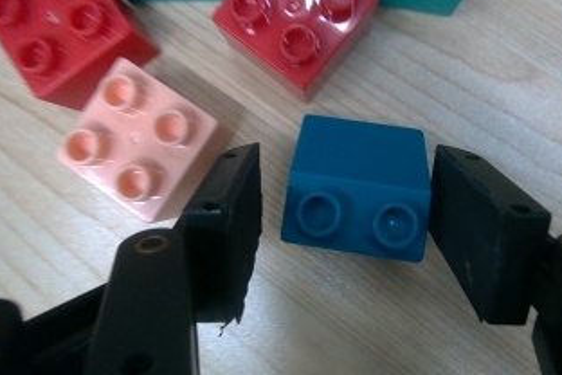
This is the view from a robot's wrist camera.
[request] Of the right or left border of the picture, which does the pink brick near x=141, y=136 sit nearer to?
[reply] left
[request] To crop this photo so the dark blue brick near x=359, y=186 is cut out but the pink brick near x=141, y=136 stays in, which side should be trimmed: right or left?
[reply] right
